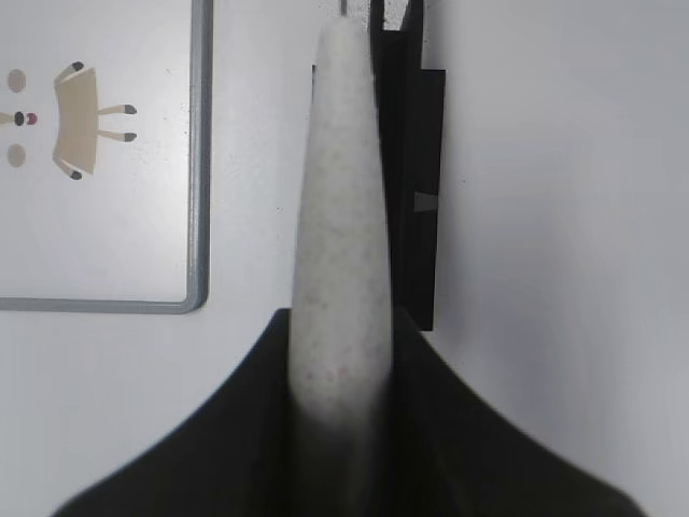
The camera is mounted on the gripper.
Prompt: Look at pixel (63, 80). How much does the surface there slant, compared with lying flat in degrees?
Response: 0°.

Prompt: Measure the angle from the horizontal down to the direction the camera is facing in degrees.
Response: 83°.

